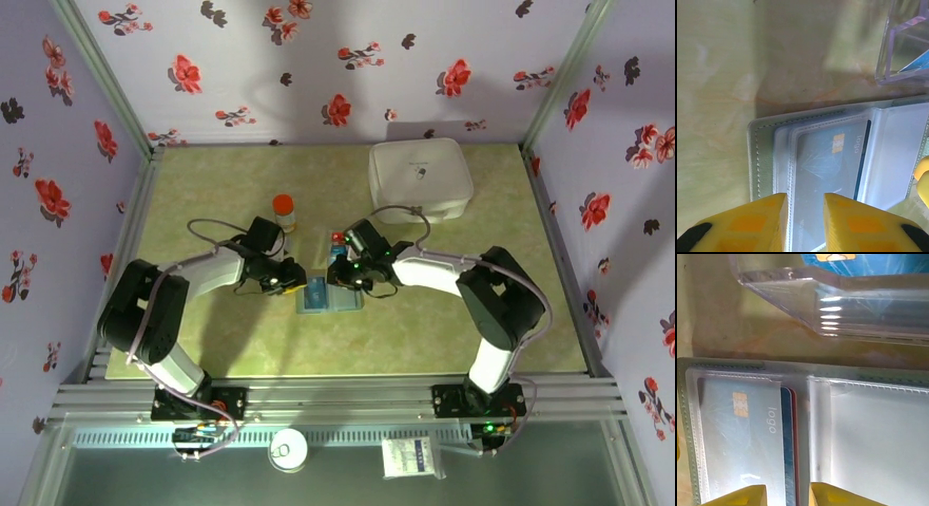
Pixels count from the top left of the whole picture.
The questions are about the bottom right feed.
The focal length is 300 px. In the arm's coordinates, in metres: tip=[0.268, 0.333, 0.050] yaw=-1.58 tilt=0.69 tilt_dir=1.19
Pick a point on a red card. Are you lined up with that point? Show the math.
Red card: at (792, 449)
Where the gripper would land if lowered straight down: (831, 464)
Offset right in the picture: about -0.017 m
Offset up in the picture: about 0.003 m
Picture right, in the arm's axes = (cos(yaw), sin(yaw)) = (cos(-1.58), sin(-1.58)) = (-0.009, -1.000)
Picture up, in the arm's axes = (-sin(yaw), cos(yaw)) = (1.000, -0.009)
Move = offset right * picture right + offset up * picture up = -0.017 * (-0.009, -1.000) + 0.003 * (1.000, -0.009) = (0.003, 0.017) m
Target = tip + move = (0.268, 0.333) + (0.003, 0.017) = (0.271, 0.350) m
Length of the move = sqrt(0.003^2 + 0.017^2) = 0.017 m
Lined up (within 0.02 m)? 0.017 < 0.02, so yes
